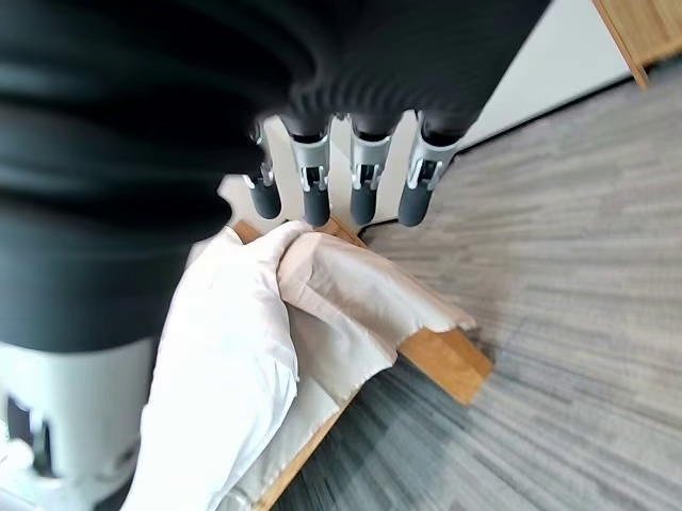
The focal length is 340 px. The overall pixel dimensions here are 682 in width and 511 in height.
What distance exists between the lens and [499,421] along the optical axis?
688mm

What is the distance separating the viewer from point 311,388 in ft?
2.208

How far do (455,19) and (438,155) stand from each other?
59 millimetres

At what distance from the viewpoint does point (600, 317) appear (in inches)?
26.89

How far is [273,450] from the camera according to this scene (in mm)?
650

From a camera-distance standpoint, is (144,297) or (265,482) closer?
(144,297)

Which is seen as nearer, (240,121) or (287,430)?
(240,121)

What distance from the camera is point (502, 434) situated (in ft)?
2.175

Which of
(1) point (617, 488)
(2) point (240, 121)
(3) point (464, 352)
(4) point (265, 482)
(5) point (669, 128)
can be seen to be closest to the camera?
(2) point (240, 121)

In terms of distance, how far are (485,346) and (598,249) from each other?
348 millimetres

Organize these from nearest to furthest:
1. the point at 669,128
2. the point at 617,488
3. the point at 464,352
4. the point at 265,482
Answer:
the point at 617,488 < the point at 265,482 < the point at 464,352 < the point at 669,128

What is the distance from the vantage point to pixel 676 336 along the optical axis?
56.1cm

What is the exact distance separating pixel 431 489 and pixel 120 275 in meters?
0.811

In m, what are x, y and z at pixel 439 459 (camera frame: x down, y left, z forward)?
(0.402, -0.245, 0.723)

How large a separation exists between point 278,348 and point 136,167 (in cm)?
55.9

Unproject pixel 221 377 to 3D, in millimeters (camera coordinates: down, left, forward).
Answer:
(186, 182, 592)

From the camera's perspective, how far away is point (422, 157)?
12.0 centimetres

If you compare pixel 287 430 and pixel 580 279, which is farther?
pixel 580 279

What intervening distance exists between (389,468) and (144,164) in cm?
90.8

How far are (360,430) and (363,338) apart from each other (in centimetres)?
43.1

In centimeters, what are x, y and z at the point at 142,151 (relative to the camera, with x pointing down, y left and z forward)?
(-1.9, 2.8, 5.2)

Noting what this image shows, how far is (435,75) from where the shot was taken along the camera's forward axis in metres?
0.073

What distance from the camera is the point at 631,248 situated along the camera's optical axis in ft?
2.424
